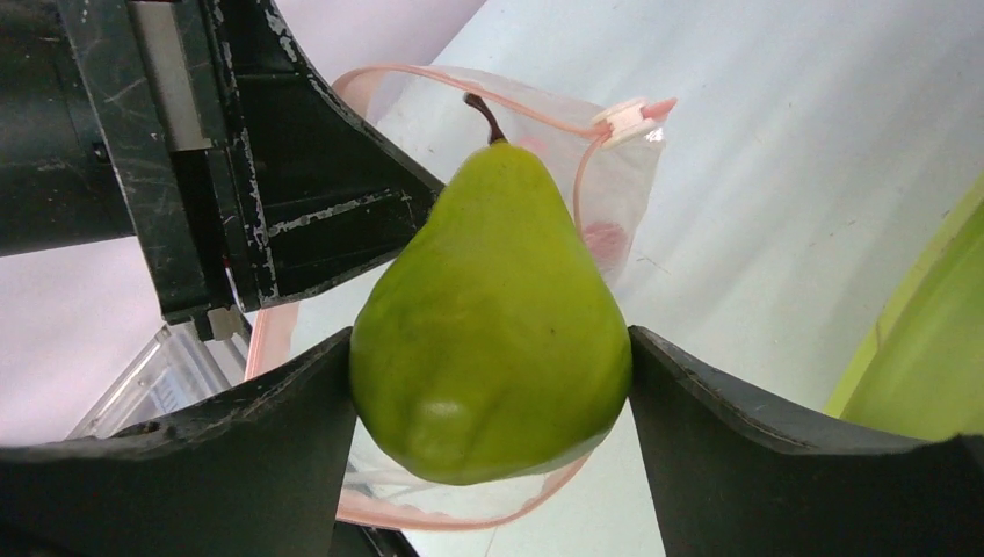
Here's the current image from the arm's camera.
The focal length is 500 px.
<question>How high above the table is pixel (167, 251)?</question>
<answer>33.6 cm.</answer>
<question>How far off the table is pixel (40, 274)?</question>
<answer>14.4 cm.</answer>
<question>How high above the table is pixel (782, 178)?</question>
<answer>0.0 cm.</answer>
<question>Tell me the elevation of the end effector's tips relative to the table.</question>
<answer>26.9 cm.</answer>
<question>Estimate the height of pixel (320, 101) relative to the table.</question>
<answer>31.9 cm.</answer>
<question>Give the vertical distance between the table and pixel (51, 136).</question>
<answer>35.9 cm.</answer>
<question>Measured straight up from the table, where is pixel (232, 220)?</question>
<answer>32.5 cm.</answer>
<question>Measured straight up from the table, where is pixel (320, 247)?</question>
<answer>29.2 cm.</answer>
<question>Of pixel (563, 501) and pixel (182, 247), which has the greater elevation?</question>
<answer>Pixel (182, 247).</answer>
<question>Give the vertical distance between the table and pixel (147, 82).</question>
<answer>35.8 cm.</answer>
